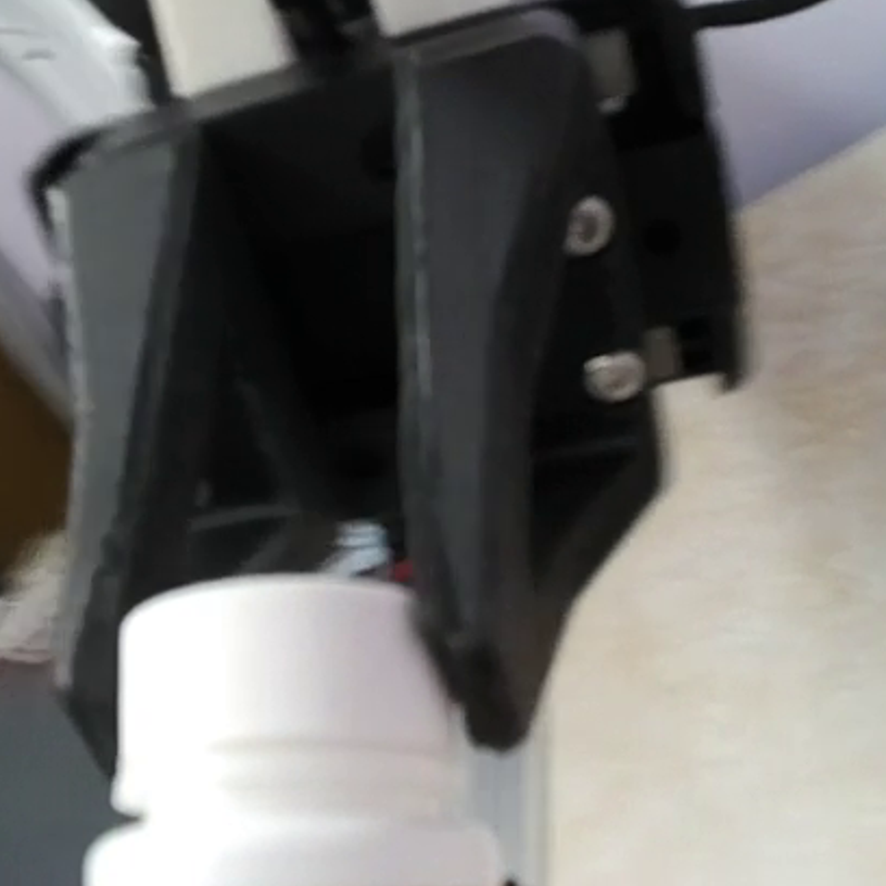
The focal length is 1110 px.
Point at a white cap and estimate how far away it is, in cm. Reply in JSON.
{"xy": [283, 661], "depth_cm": 8.0}
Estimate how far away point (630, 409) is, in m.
0.139
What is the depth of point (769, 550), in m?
0.388
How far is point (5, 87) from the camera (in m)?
0.708
